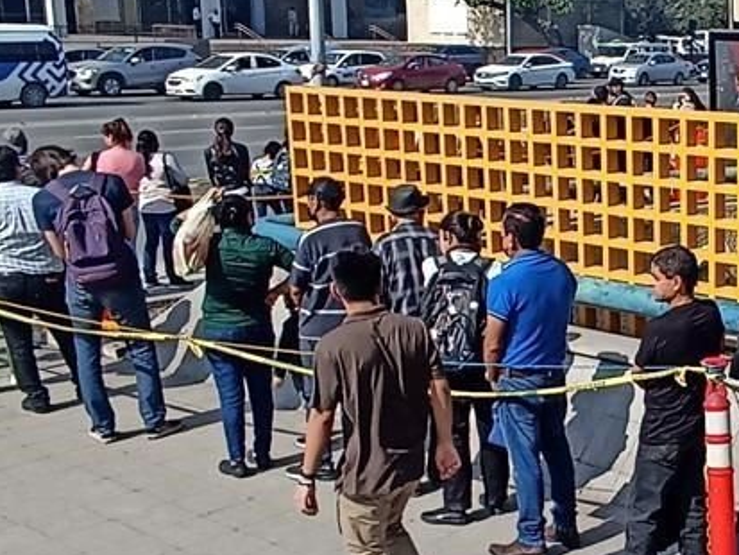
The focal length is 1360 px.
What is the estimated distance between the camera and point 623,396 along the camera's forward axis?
783cm

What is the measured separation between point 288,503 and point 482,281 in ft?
5.16

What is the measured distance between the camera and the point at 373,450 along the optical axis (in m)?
5.12

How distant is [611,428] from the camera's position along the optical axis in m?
7.74

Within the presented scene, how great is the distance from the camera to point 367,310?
5.22 meters

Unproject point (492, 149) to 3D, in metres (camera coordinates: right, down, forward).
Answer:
(0.86, -0.90, 9.48)

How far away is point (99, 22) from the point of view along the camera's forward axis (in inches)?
2360

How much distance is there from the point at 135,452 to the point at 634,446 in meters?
2.90

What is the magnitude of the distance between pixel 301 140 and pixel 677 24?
192 feet

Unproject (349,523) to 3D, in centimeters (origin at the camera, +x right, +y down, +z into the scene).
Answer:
(-7, 93, 520)

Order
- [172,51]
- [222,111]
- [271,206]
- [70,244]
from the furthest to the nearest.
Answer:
[172,51]
[222,111]
[271,206]
[70,244]

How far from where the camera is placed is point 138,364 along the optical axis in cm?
834

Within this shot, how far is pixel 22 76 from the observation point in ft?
118

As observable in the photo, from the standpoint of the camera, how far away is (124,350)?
30.7 ft

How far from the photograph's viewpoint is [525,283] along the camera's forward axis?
20.4 ft

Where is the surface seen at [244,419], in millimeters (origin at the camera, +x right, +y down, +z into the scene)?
(-688, 790, 7680)

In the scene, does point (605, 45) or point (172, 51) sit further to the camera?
point (605, 45)

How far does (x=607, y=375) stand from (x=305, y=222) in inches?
152

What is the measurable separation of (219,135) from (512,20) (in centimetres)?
5052

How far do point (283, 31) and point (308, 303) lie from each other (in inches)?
2345

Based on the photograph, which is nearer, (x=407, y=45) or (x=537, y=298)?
(x=537, y=298)

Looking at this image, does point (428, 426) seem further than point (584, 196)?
No

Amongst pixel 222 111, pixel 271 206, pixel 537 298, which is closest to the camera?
pixel 537 298
